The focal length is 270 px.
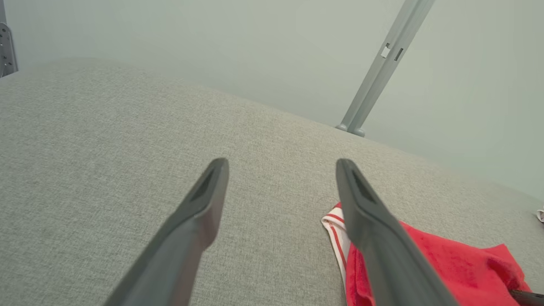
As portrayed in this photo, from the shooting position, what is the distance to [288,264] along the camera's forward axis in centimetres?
21.9

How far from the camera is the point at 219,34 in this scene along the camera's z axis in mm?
675

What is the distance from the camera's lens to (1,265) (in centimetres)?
15.9

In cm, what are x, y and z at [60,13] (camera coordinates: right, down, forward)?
(-51.3, -34.1, 64.3)

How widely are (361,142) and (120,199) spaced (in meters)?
0.355

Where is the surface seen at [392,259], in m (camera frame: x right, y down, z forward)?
(0.031, 0.028, 0.070)

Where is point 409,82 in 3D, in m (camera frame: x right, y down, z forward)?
(0.380, -0.194, 0.739)

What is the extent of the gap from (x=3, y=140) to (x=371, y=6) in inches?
27.62

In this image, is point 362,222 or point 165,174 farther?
point 165,174

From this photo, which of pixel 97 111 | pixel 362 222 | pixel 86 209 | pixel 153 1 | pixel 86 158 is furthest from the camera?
pixel 153 1

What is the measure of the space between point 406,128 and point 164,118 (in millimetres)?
740

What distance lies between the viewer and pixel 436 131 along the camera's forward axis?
827 millimetres

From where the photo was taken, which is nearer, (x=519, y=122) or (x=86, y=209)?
(x=86, y=209)

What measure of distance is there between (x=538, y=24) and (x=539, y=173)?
0.555 meters

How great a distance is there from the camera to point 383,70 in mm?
722

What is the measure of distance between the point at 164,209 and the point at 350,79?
65.0cm

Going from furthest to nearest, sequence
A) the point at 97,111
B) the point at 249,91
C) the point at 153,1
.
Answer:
the point at 249,91
the point at 153,1
the point at 97,111

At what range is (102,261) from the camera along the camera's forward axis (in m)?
0.180

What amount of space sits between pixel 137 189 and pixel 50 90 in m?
0.190

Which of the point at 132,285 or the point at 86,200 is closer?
the point at 132,285

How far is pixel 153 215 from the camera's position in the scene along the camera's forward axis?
8.51 inches

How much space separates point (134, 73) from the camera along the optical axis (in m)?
0.398

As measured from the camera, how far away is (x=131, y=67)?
1.343ft
